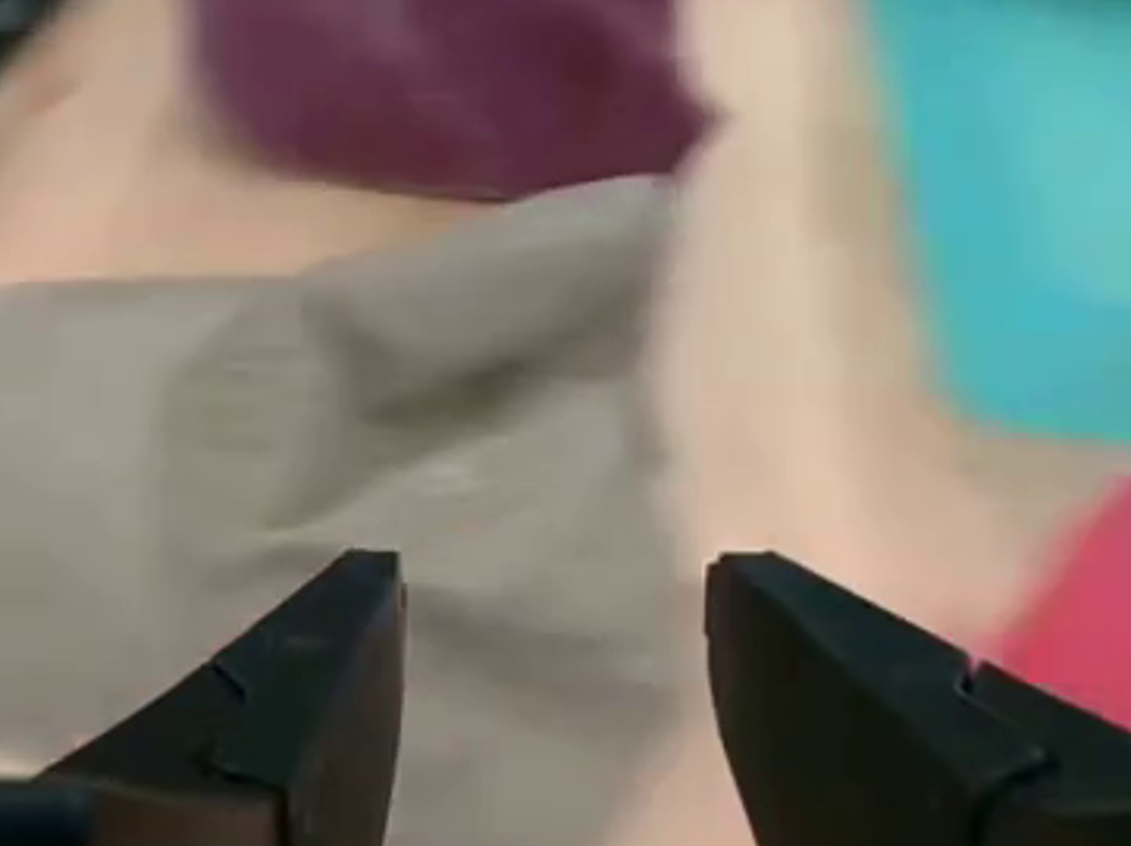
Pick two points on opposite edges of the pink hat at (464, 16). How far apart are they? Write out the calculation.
True size ≈ 15.1 cm
Endpoints: (199, 30), (672, 6)
Size in the image = √((672 - 199)² + (30 - 6)²) = 474 px
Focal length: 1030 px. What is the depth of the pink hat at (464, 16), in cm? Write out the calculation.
Distance = focal length · true size / size in the image = 1030 · 15.1 / 474 = 32.8 cm
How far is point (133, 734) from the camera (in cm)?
6.5
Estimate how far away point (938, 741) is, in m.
0.065
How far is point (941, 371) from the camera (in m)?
0.312
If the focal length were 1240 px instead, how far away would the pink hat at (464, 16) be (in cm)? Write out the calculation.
Distance = focal length · true size / size in the image = 1240 · 15.1 / 474 = 39.5 cm
